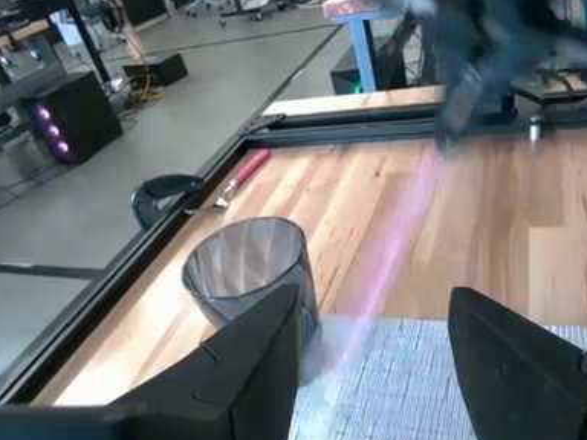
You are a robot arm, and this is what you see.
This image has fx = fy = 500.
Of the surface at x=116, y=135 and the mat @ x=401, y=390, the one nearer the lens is the mat @ x=401, y=390.
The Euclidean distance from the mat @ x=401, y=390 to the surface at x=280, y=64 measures four hundred sixty-six centimetres.
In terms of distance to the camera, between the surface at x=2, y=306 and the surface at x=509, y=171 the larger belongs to the surface at x=2, y=306.
